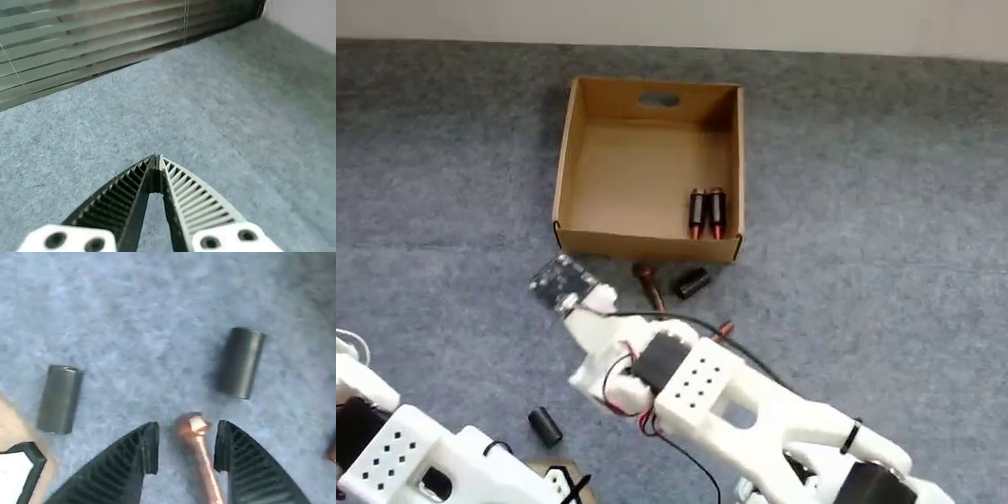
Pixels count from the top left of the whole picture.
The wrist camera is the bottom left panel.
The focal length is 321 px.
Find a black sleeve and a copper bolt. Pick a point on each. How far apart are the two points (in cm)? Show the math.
Black sleeve: pixel (239, 372), depth ≈ 16.6 cm
Copper bolt: pixel (200, 451), depth ≈ 17.2 cm
Gap across the image ≈ 4.7 cm
Depth gap = 17.2 − 16.6 = 0.6 cm
Total distance = √(gap across the image² + depth gap²) = √(4.7² + 0.6²) = 4.7 cm
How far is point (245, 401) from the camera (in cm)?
17.7
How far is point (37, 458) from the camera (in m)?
0.18
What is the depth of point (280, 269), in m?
0.18
